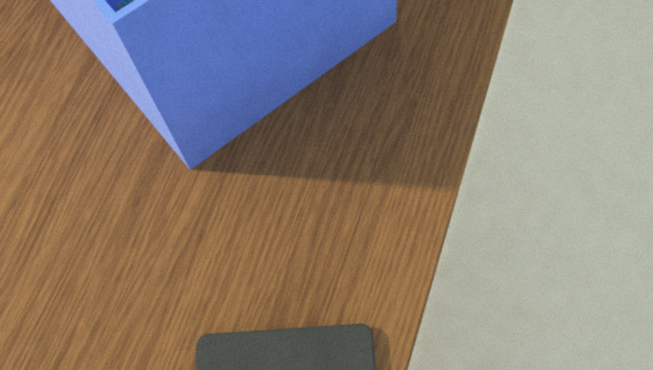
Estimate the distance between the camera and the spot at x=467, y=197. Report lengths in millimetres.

1558

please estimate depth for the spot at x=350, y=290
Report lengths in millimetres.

602

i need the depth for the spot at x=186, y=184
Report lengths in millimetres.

653

